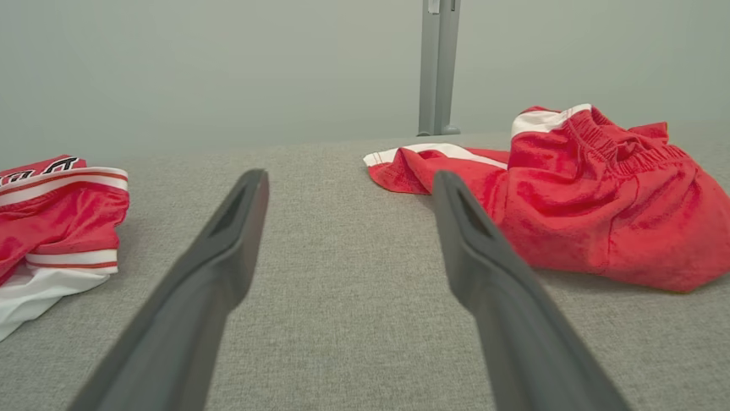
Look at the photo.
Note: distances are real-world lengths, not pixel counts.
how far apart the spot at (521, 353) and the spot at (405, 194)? Around 31.7cm
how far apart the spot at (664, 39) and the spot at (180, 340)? Around 99.1cm
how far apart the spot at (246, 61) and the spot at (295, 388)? Around 63.0cm
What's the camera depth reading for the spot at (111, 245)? Around 28.2cm
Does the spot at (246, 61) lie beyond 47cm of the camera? Yes
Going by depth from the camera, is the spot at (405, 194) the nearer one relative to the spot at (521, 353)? No
